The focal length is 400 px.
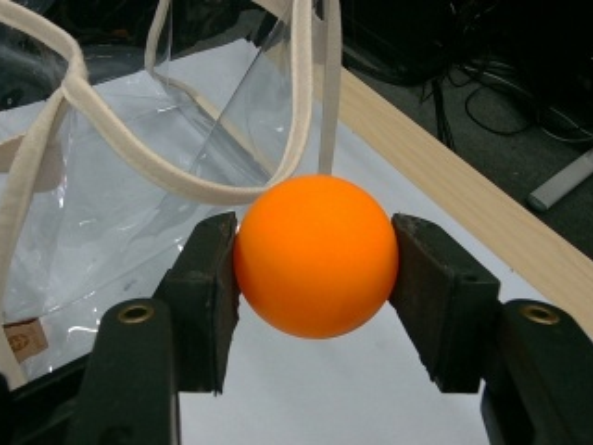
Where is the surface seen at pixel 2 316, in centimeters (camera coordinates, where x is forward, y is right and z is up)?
(21.8, -16.5, -5.3)

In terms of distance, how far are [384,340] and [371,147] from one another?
226 millimetres

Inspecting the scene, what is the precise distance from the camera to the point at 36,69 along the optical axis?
0.315 metres

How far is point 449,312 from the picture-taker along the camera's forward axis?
71 millimetres

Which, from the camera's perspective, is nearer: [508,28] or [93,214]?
[93,214]

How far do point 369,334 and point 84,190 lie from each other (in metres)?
0.264

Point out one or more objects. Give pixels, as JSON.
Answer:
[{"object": "orange ball", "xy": [315, 254]}, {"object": "clear plastic bag", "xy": [100, 195]}]

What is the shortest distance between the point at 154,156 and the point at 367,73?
5.285 ft

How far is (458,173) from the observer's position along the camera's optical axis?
44.2 cm

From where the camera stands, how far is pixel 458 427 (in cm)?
26.8

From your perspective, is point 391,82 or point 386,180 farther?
point 391,82

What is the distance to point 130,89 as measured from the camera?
0.414 m

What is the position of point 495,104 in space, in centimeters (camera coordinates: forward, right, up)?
(159.1, 77.5, 45.9)

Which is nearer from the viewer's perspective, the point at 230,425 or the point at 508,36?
the point at 230,425

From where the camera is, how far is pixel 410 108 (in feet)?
4.971

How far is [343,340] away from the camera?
0.961 ft

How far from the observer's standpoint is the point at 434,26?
58.24 inches

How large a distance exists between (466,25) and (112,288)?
1.750 metres
